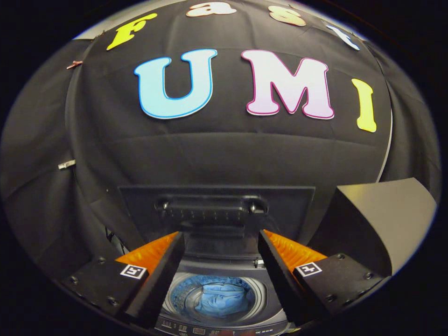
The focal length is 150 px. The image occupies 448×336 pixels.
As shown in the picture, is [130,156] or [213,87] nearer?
[213,87]

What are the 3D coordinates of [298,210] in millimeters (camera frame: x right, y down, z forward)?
(122, 78, 222)

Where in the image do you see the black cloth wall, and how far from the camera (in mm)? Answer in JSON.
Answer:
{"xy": [218, 154], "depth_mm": 551}

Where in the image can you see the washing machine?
[218,322]

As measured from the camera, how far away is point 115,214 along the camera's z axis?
0.683 metres

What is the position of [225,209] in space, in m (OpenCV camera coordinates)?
(0.002, 0.066, 0.210)

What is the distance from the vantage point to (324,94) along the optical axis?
17.43 inches

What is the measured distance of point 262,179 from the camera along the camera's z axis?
579mm

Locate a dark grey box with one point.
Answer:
(379, 219)

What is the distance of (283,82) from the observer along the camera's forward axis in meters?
0.448

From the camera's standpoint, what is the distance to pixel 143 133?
0.526m

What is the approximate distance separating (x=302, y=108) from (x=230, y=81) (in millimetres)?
281

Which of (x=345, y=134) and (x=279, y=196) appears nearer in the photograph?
(x=279, y=196)

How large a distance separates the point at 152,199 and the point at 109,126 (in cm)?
53.8

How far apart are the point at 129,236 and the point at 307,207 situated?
3.303 ft

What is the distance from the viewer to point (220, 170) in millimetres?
573

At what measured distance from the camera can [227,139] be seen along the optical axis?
20.96 inches

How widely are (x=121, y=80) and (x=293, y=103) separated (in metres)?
0.714

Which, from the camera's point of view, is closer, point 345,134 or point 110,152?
point 345,134

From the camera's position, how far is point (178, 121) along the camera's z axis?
51.3cm
